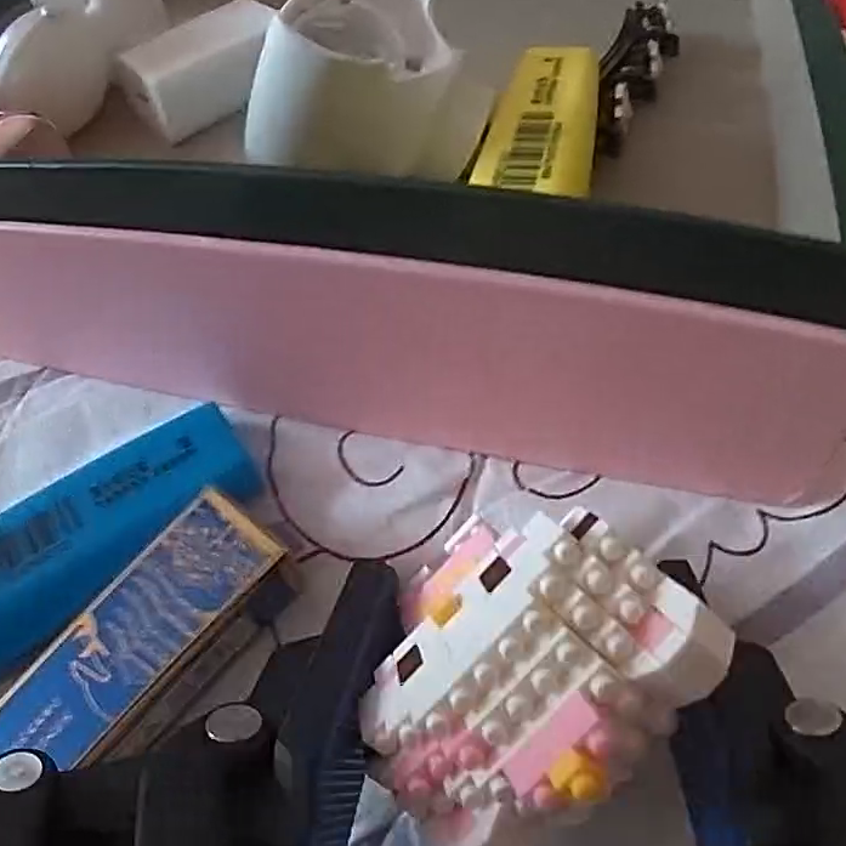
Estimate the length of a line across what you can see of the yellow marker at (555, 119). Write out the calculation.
True size ≈ 2.4 cm
Opposite edges: (493, 113), (595, 124)
Size in the image = √((595 − 493)² + (124 − 113)²) = 103 px
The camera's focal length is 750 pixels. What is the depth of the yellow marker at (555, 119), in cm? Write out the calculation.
Depth = focal length × true size / size in the image = 750 × 2.4 / 103 = 17.5 cm
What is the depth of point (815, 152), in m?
0.141
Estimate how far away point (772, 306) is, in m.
0.099
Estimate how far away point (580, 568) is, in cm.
8.7
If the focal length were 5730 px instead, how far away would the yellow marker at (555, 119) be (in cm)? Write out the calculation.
Depth = focal length × true size / size in the image = 5730 × 2.4 / 103 = 133.5 cm
